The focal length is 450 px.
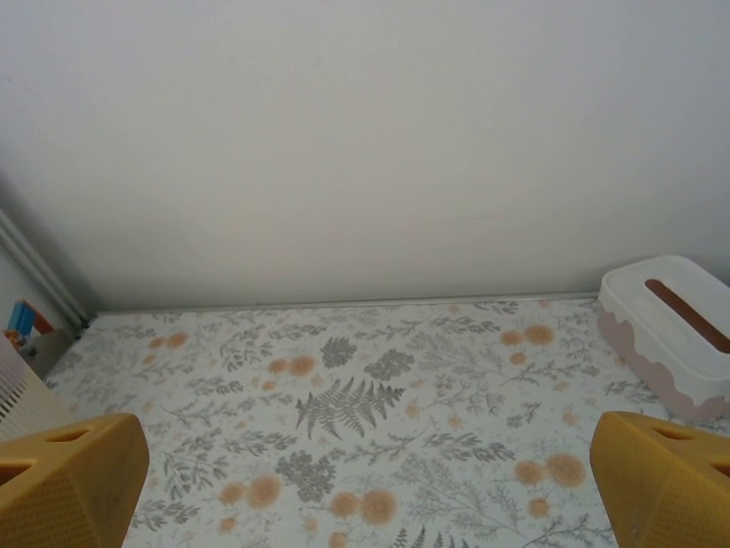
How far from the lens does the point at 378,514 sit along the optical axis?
1.662 feet

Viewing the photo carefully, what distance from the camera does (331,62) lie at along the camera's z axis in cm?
57.5

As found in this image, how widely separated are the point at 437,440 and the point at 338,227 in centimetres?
36.1

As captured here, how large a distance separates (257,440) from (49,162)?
584mm

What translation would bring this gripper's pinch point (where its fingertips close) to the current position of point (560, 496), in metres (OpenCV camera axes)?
(0.210, 0.207, 0.389)

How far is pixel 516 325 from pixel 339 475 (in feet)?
1.091

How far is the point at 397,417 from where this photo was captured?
597 mm

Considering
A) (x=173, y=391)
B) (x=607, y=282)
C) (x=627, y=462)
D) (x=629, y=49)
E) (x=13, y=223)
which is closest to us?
(x=627, y=462)

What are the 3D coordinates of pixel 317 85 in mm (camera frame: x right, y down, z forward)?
(-65, -250, 597)

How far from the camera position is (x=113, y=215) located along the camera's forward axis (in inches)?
31.64

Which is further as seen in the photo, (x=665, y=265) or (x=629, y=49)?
(x=665, y=265)

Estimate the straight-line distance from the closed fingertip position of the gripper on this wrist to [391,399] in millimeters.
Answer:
546

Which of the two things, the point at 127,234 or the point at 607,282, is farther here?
the point at 127,234

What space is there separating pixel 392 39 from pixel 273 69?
0.163 meters

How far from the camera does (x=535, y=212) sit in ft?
2.198

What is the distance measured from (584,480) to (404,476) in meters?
0.200

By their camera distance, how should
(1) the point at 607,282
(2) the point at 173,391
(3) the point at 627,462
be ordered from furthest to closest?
(2) the point at 173,391 → (1) the point at 607,282 → (3) the point at 627,462

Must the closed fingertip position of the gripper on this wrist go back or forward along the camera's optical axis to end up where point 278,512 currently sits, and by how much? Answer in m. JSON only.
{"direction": "forward", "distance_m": 0.437}

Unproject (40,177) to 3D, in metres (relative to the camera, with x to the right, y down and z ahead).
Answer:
(-0.568, -0.167, 0.776)

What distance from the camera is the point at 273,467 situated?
0.576 metres

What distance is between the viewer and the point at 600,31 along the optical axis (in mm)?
510

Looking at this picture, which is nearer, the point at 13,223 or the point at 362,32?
the point at 362,32

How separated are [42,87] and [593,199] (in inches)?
32.51

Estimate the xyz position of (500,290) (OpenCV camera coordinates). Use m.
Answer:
(0.231, 0.030, 0.775)

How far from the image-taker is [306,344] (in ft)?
2.412

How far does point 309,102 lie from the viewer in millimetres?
613

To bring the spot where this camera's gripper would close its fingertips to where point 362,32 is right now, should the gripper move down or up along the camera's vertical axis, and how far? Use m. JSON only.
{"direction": "up", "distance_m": 0.329}
